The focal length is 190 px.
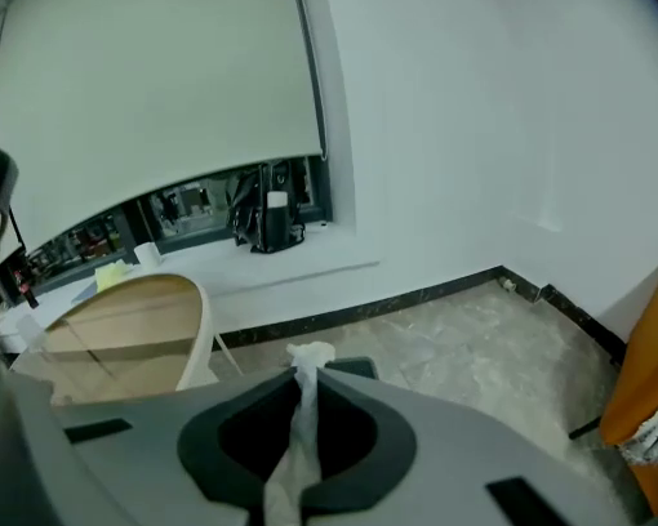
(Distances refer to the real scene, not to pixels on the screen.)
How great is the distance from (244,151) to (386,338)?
2.868 feet

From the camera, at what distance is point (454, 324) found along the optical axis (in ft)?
2.526

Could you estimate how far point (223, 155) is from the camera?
22.59 inches

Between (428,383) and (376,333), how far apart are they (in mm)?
280

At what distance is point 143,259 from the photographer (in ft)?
1.828

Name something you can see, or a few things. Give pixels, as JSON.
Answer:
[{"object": "tissue", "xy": [307, 361]}]

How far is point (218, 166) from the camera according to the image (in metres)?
0.583

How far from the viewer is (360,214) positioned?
23.90 inches

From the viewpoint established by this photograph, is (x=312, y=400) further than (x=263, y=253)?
No

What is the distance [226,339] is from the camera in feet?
2.257

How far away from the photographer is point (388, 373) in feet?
1.988

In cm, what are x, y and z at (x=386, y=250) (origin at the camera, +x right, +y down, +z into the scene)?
(20.6, -4.5, 69.7)

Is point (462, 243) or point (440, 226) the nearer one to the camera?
point (440, 226)

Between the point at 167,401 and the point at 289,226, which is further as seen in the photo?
the point at 289,226

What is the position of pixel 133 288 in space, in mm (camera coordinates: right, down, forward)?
(-529, 62, 379)

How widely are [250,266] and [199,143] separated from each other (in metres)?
0.469

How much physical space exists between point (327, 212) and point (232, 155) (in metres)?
0.432

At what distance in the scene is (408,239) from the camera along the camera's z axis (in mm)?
700
